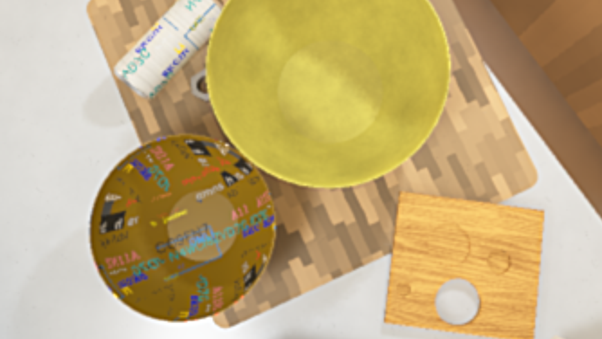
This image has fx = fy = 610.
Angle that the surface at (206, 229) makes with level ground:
0°
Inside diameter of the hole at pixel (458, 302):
5.0cm
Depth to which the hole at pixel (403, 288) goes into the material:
0.5cm
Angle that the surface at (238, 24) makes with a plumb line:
15°
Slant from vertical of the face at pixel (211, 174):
43°
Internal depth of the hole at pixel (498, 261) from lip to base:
0.8cm
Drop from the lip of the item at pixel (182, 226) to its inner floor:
9.1cm
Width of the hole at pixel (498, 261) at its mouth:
2.6cm
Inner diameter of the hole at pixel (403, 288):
1.6cm
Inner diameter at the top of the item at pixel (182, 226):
17.8cm
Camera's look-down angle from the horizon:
84°
